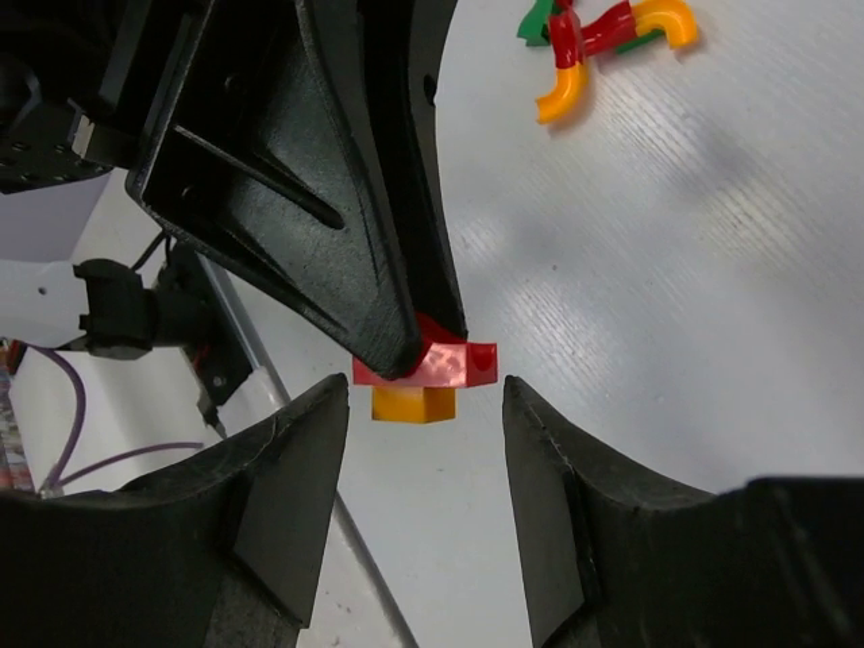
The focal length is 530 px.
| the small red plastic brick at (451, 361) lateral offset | right by 0.7 cm |
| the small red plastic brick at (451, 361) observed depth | 11.9 cm |
